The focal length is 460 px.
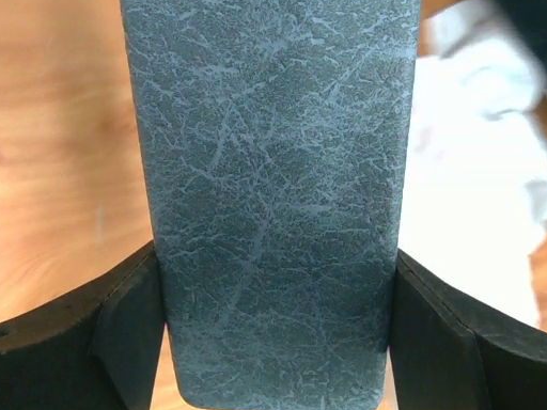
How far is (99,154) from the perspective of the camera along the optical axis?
0.270 meters

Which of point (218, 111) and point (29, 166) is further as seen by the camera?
point (29, 166)

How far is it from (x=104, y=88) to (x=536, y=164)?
341 mm

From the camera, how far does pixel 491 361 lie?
6.9cm

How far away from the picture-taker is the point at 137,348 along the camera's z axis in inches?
4.09

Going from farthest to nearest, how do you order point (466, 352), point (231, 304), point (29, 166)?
point (29, 166) → point (231, 304) → point (466, 352)

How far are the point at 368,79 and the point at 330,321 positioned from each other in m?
0.065

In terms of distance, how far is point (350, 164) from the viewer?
0.106m

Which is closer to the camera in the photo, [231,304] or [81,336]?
[81,336]

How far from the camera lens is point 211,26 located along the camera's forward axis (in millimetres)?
96

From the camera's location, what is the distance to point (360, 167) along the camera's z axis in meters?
0.106

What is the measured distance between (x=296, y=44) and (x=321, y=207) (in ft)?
0.126

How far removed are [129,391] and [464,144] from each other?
26.8cm

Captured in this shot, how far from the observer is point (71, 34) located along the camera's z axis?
253 mm

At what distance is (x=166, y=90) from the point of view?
103 millimetres

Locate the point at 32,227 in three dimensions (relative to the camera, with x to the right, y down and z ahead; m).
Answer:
(-0.136, 0.013, 0.261)

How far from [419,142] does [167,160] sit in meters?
0.244

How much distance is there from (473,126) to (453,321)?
0.816 feet

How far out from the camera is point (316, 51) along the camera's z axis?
0.317 ft

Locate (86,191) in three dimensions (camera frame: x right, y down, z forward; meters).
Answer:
(-0.109, -0.008, 0.270)

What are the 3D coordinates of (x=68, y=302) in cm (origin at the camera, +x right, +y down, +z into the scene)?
(-4.2, 2.0, 9.6)

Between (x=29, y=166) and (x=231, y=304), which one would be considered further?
(x=29, y=166)

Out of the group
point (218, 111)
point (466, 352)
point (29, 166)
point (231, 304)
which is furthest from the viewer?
point (29, 166)
